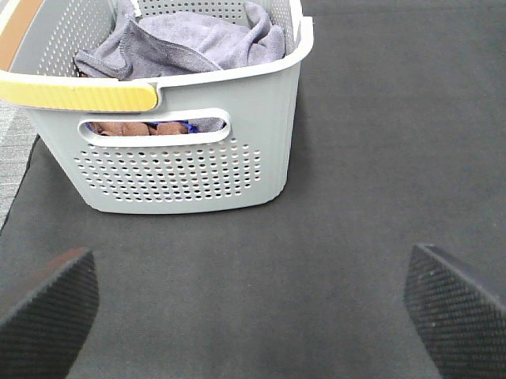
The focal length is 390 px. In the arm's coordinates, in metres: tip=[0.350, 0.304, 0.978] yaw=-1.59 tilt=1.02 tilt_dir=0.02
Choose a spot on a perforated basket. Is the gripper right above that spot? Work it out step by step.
Perforated basket: at (182, 170)
Spot straight below the gripper: below the image
Gap right in the image ~ -0.070 m
Gap up in the image ~ 0.174 m
Image right, in the arm's axes = (cos(yaw), sin(yaw)) = (cos(-1.59), sin(-1.59)) = (-0.019, -1.000)
Image up, in the arm's axes = (-sin(yaw), cos(yaw)) = (1.000, -0.019)
Move = gap right * image right + gap up * image up = -0.070 * (-0.019, -1.000) + 0.174 * (1.000, -0.019) = (0.175, 0.067) m
New position = tip + move = (0.350, 0.304) + (0.175, 0.067) = (0.525, 0.371) m
Length of the move = sqrt(0.175**2 + 0.067**2) = 0.187 m
Lined up (within 0.02 m)? 0.187 >= 0.02, so no
